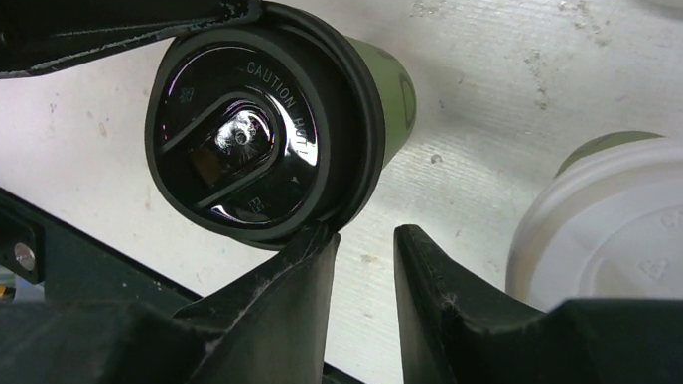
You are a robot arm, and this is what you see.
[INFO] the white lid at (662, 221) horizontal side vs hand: right
